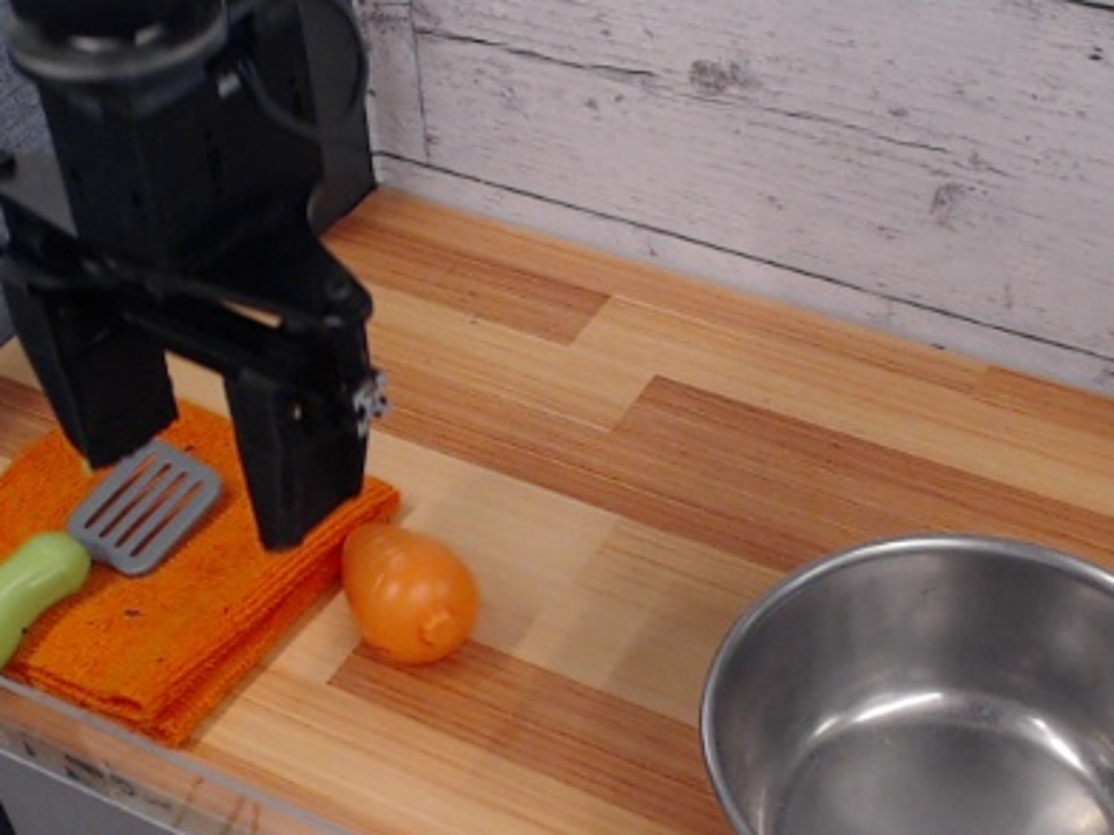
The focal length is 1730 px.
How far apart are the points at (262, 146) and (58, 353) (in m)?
0.069
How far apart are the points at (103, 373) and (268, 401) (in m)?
0.069
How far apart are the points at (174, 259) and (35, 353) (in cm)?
6.0
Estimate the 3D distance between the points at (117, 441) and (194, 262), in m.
0.074
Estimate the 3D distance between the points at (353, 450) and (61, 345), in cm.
6.7
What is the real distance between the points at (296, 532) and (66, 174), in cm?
8.4
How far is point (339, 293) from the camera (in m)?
0.329
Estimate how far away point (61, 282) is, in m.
0.368
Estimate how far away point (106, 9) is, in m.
0.305
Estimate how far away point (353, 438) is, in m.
0.369
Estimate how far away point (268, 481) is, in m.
0.354
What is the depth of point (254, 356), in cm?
34.7
